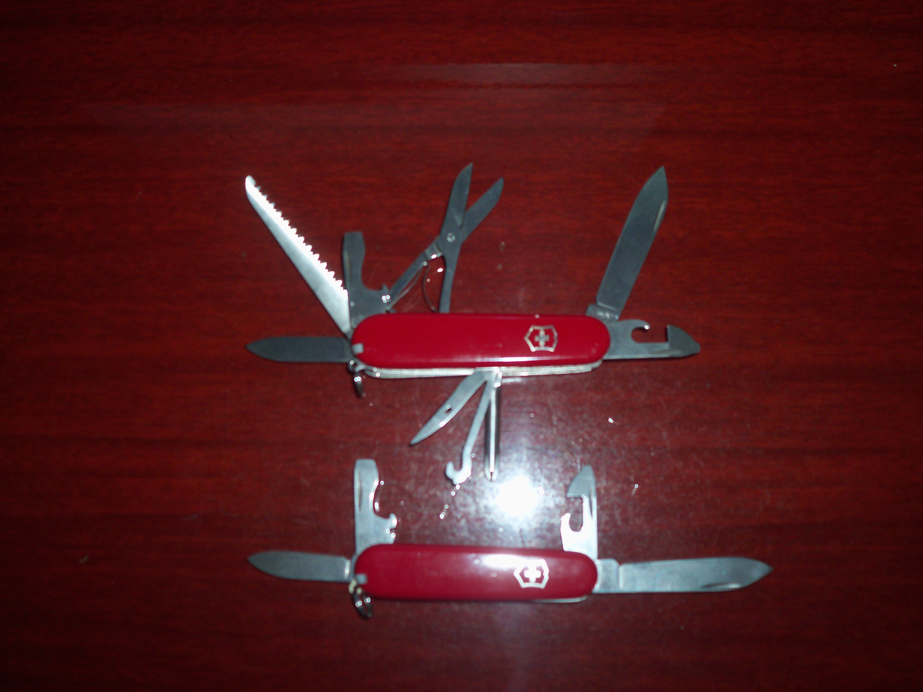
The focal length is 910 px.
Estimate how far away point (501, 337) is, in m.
0.318
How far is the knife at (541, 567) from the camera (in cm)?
31.7
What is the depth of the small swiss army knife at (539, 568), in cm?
31.7
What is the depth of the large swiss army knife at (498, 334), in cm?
32.8
